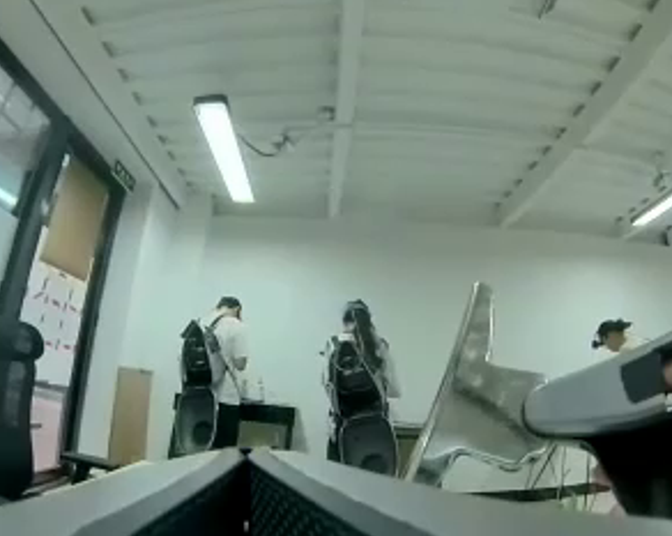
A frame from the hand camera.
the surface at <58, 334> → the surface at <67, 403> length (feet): 2
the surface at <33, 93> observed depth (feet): 5
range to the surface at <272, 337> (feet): 10
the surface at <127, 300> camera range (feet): 8
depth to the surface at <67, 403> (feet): 6
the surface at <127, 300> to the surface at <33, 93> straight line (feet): 5
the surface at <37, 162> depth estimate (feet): 5
